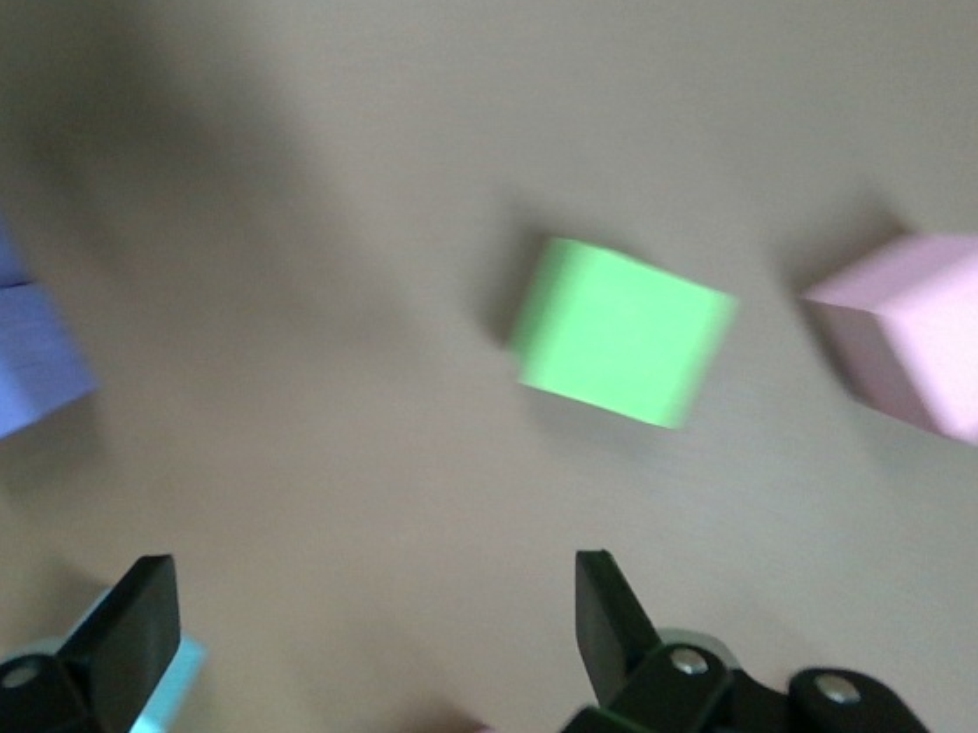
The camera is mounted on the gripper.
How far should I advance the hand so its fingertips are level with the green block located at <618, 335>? 10.5 cm.
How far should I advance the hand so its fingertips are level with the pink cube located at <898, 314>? 10.9 cm.
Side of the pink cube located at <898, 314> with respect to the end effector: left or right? Right.
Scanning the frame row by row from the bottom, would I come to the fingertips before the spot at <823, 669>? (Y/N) N.
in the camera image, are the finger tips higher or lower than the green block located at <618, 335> Lower.
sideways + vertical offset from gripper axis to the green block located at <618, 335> Right by 8.8 cm and up by 4.0 cm.
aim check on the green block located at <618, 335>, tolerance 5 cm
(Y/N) N.
